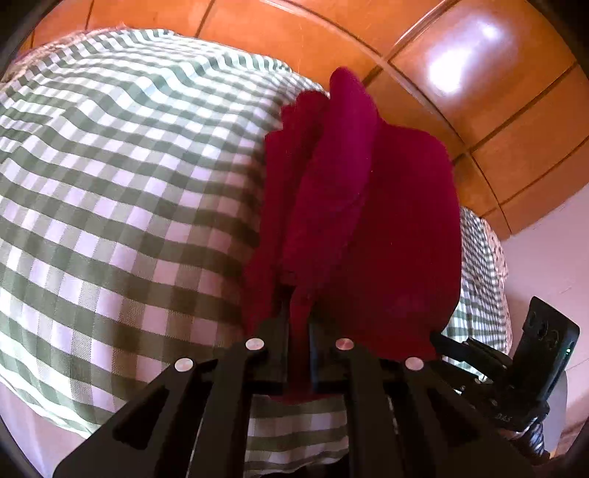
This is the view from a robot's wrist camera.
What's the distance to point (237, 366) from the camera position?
Its depth is about 6.5 cm.

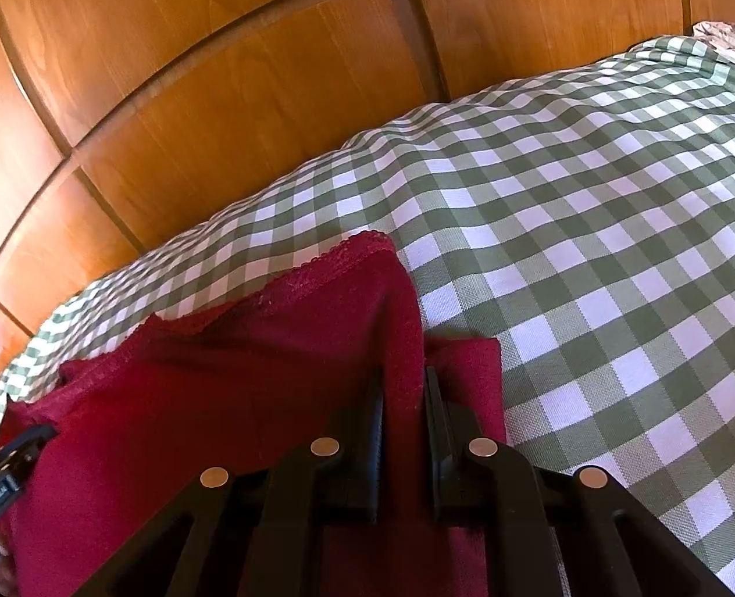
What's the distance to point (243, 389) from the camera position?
Its depth is about 13.4 cm.

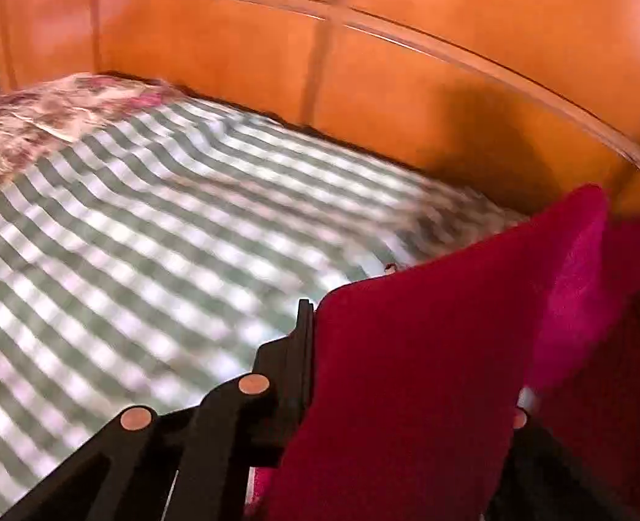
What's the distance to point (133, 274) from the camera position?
Its depth is about 26.0 cm.

